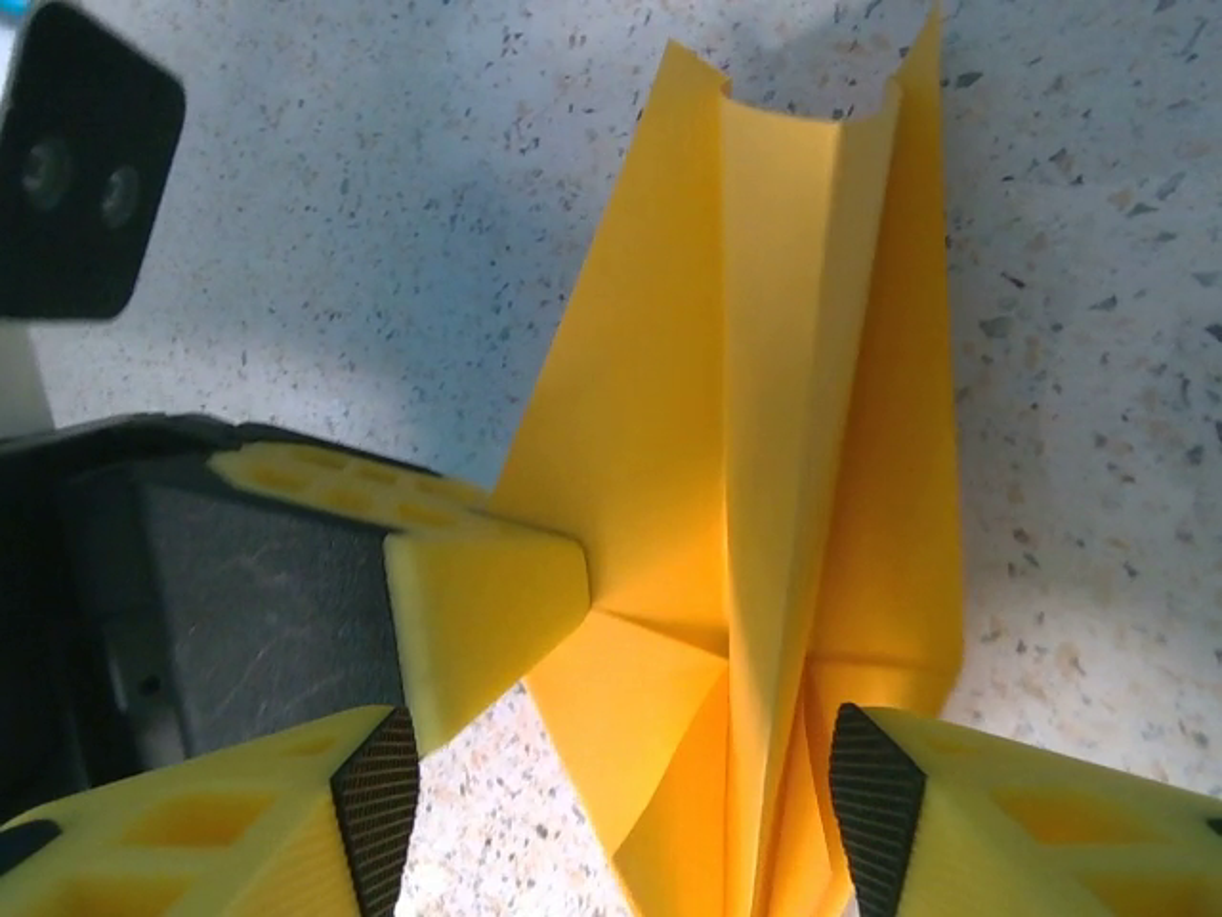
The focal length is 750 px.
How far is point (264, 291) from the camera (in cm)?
26.1
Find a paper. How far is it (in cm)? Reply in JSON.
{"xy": [736, 430], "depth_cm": 12.0}
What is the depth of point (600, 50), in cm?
16.2
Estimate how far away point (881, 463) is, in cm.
11.8
